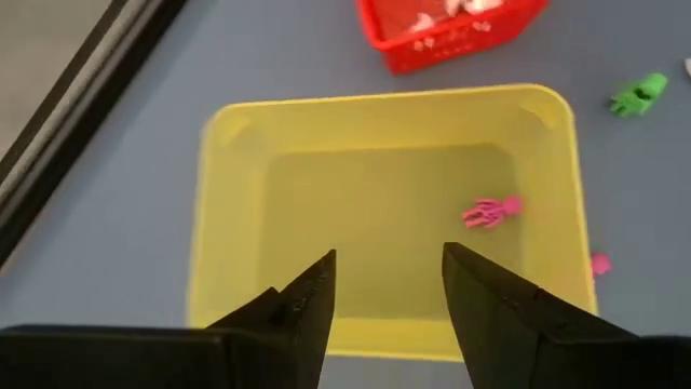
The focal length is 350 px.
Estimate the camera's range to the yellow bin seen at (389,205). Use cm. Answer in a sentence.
Seen from the camera, the yellow bin seen at (389,205) lies at a depth of 23.2 cm.

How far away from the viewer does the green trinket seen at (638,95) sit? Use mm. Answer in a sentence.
The distance from the camera to the green trinket seen at (638,95) is 199 mm.

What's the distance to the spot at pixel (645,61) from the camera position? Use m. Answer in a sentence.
The range from the camera to the spot at pixel (645,61) is 0.224 m.

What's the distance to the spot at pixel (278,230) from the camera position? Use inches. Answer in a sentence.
In camera coordinates, the spot at pixel (278,230) has a depth of 9.5 in.

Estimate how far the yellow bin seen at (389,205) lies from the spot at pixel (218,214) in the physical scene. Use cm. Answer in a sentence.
The actual distance between the spot at pixel (218,214) and the yellow bin seen at (389,205) is close to 10.6 cm.

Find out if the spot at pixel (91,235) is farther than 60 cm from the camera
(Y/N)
N

